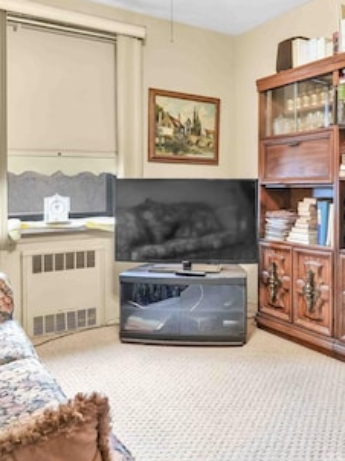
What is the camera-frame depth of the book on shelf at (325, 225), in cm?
310.4
